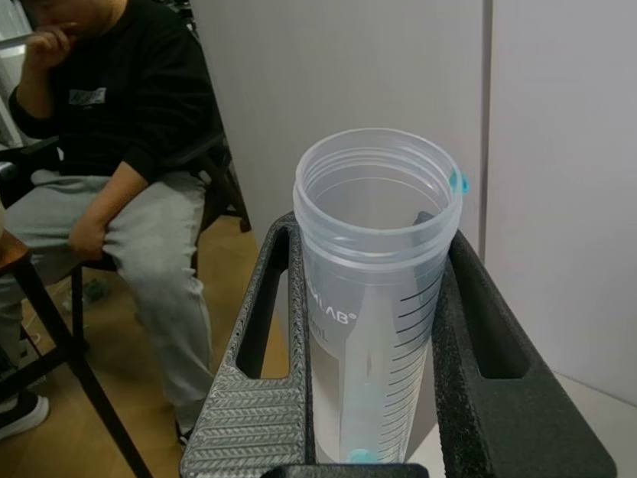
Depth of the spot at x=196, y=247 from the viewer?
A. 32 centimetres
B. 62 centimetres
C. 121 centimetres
C. 121 centimetres
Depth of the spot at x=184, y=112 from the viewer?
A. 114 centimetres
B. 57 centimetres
A. 114 centimetres
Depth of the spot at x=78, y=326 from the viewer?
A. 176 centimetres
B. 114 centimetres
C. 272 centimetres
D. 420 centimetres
A. 176 centimetres
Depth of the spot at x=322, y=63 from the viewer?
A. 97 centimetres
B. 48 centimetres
B. 48 centimetres
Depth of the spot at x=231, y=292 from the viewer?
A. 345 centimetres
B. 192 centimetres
B. 192 centimetres
